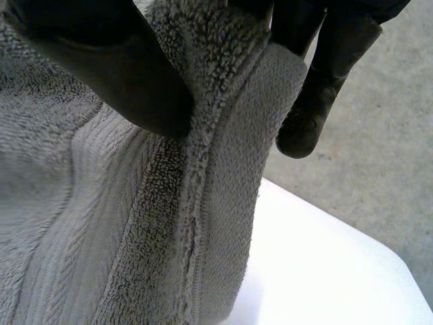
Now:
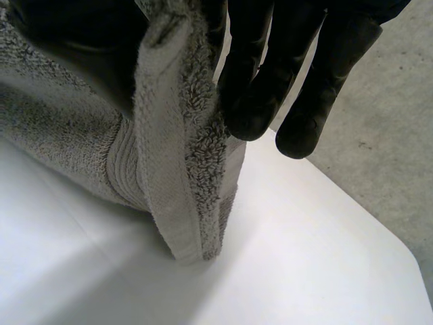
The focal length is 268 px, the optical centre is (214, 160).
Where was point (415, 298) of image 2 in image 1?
[413, 308]
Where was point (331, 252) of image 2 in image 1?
[313, 280]
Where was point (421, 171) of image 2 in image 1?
[382, 171]
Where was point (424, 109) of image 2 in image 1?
[367, 112]
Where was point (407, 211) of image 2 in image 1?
[381, 213]
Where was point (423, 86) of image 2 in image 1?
[359, 91]
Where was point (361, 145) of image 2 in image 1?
[320, 157]
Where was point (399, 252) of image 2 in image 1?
[385, 258]
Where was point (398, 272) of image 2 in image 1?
[389, 282]
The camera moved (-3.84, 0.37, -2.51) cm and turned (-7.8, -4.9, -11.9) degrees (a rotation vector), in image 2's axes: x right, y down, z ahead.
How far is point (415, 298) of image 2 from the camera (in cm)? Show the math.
Same point in image 1: (413, 308)
Lens distortion: small
Corrected for the turn = (413, 308) rotated by (7.8, 4.9, 11.9) degrees = (402, 310)
Disparity in x = 402 - 415 = -13 px
Pixels from centre = 402 - 214 = 188 px
Depth = (focal length * move right - pixels from centre * move ahead) / disparity = (268 * (-3.84) - 188 * (-2.51)) / (-13) = (-1029.12 - (-471.88)) / (-13) = -557.24 / (-13) = 42.9 cm
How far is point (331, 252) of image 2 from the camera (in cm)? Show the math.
Same point in image 1: (313, 280)
Lens distortion: small
Corrected for the turn = (313, 280) rotated by (7.8, 4.9, 11.9) degrees = (311, 261)
Disparity in x = 311 - 331 = -20 px
Pixels from centre = 311 - 214 = 97 px
Depth = (focal length * move right - pixels from centre * move ahead) / disparity = (268 * (-3.84) - 97 * (-2.51)) / (-20) = (-1029.12 - (-243.47)) / (-20) = -785.65 / (-20) = 39.3 cm
